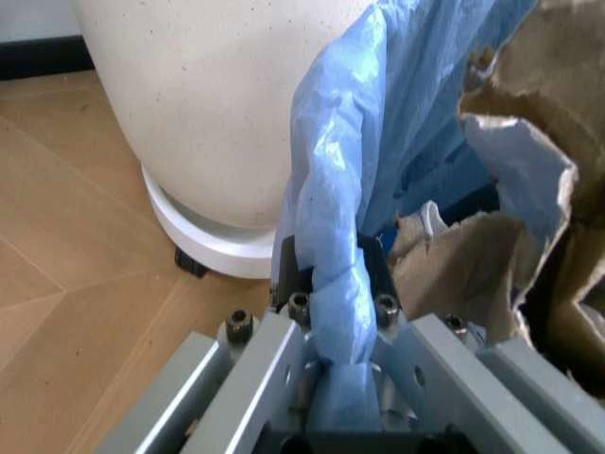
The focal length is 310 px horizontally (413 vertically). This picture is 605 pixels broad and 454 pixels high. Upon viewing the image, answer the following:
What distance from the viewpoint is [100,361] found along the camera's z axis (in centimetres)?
44.0

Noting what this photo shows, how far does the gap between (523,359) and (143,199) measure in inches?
23.85

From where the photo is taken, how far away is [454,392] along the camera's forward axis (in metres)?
0.07

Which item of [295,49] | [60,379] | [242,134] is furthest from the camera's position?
[60,379]

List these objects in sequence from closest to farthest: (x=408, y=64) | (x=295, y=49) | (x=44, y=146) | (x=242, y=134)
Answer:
(x=408, y=64) → (x=295, y=49) → (x=242, y=134) → (x=44, y=146)

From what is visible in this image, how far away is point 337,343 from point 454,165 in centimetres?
14.6

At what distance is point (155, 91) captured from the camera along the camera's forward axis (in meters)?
0.27

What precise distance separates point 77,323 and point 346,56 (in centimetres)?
52.0

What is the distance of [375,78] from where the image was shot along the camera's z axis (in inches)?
4.32

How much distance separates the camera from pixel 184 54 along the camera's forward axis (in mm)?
234

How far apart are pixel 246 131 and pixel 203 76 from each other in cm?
5.2

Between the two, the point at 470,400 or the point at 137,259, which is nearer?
the point at 470,400

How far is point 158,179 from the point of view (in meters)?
0.38

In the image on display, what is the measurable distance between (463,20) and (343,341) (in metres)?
0.14

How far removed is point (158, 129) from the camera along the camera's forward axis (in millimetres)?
296

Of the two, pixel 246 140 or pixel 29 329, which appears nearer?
pixel 246 140

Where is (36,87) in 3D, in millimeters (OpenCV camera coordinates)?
(-578, -232, 667)

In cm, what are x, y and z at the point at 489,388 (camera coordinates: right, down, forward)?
(4.2, 2.6, 6.7)

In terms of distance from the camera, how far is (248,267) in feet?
1.43

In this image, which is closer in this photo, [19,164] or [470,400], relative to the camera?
[470,400]

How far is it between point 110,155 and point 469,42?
0.65 meters

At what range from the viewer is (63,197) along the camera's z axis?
553 millimetres

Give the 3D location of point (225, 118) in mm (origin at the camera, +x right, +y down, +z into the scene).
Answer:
(-65, -72, 269)
